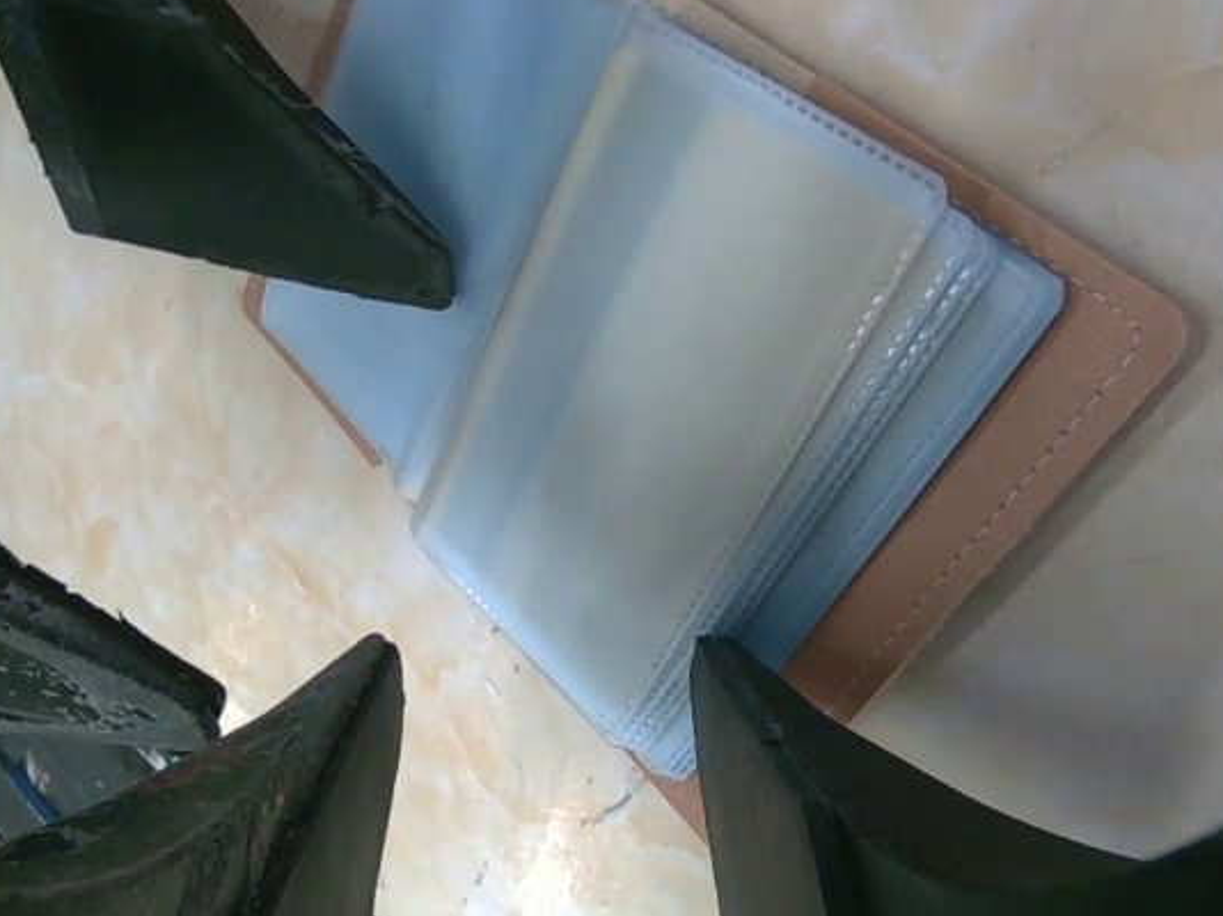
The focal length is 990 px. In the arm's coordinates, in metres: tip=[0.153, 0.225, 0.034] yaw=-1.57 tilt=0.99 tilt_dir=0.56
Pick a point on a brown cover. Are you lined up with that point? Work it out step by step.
Brown cover: pixel (1107, 353)
Going straight down, the gripper lands at: (603, 642)
Error right in the picture ~ 0.069 m
Error up in the picture ~ 0.043 m
Picture right, in the arm's axes = (cos(yaw), sin(yaw)) = (cos(-1.57), sin(-1.57)) = (0.001, -1.000)
Picture up, in the arm's axes = (-sin(yaw), cos(yaw)) = (1.000, 0.001)
Move = error right * picture right + error up * picture up = 0.069 * (0.001, -1.000) + 0.043 * (1.000, 0.001) = (0.043, -0.069) m
Goal = tip + move = (0.153, 0.225) + (0.043, -0.069) = (0.196, 0.156) m
Distance to move = sqrt(0.043**2 + (-0.069)**2) = 0.081 m
Lined up (within 0.02 m)? 0.081 >= 0.02, so no
